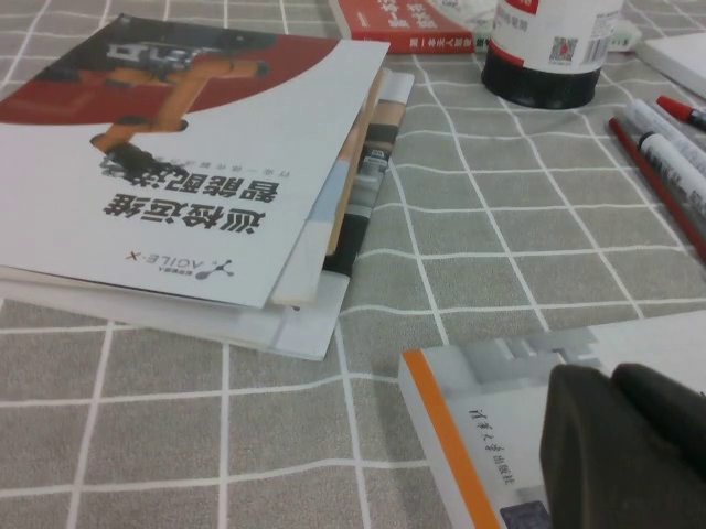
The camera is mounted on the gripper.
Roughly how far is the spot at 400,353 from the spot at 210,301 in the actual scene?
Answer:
3.3 inches.
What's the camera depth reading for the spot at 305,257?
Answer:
11.9 inches.
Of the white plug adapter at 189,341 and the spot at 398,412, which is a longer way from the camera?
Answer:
I can't spot any white plug adapter.
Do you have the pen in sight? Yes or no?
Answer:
Yes.
